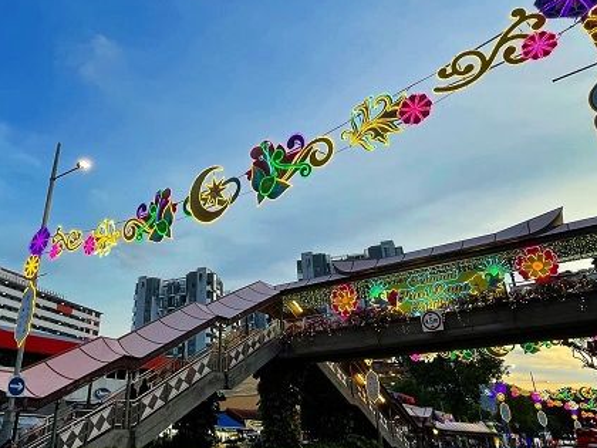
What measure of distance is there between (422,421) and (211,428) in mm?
24624

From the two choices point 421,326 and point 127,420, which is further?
point 421,326

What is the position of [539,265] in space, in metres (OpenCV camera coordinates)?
(8.86, 1.51, 20.93)

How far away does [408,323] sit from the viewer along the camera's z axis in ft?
73.8

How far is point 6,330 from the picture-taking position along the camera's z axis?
3058cm

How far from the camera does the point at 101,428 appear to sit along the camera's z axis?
1615cm

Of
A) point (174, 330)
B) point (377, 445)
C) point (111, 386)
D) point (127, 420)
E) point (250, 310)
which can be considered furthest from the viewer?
point (111, 386)

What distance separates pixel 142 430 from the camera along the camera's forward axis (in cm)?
1670

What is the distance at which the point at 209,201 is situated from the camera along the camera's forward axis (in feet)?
41.9

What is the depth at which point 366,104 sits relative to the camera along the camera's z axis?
36.2ft

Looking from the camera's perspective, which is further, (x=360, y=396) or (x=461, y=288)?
(x=360, y=396)

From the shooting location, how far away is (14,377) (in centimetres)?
1276

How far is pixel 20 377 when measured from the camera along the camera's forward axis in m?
12.9

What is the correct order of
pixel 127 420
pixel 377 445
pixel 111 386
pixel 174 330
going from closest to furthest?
pixel 127 420 < pixel 174 330 < pixel 377 445 < pixel 111 386

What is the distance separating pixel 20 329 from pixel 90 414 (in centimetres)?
405

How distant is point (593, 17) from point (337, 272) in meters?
21.7

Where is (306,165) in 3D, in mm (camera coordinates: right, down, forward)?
(103, -1333, 11505)

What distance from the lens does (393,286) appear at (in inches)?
930

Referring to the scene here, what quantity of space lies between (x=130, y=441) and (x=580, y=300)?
53.3 feet

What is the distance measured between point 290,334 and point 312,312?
316 centimetres

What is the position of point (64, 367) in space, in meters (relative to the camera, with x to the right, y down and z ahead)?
(-8.12, 4.99, 16.37)

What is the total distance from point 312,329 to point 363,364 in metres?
9.71
